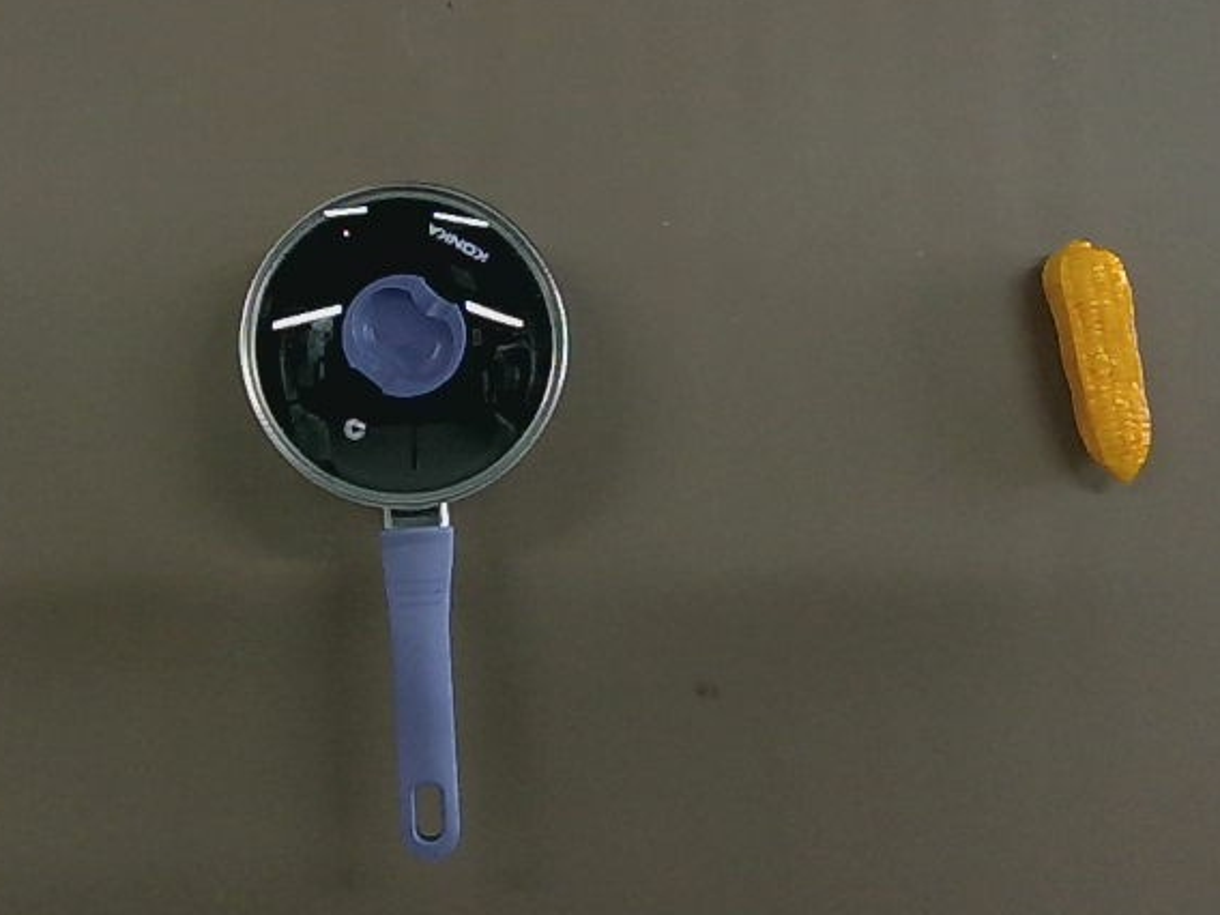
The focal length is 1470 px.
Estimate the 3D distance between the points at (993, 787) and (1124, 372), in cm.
25.0
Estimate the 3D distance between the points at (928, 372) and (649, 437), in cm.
17.2
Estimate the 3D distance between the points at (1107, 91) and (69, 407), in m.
0.65
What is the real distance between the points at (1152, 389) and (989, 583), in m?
0.15
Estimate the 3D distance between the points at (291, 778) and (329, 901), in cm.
7.0
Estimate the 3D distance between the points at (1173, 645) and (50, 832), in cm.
65.3
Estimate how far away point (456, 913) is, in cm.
83.0
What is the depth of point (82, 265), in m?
0.89
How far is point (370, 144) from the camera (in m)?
0.89
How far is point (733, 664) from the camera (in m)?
0.85
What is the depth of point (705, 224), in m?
0.89
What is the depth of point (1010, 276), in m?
0.89
